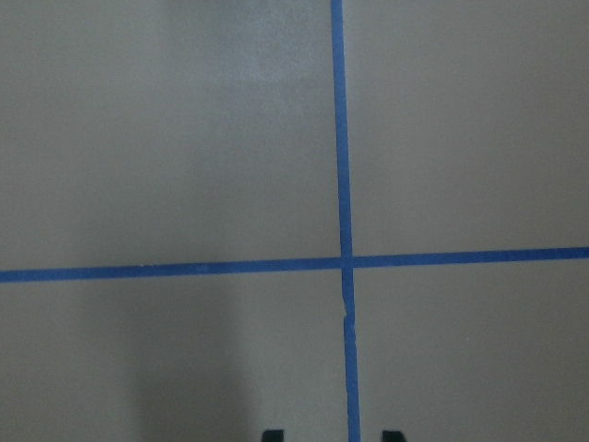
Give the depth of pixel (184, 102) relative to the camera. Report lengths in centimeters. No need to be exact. 37 cm
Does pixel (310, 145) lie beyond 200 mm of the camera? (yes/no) yes
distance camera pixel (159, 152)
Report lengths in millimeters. 364 mm
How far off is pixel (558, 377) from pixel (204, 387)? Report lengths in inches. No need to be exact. 12 in
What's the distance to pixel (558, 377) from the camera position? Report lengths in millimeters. 363 mm
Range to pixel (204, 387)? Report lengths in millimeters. 354 mm
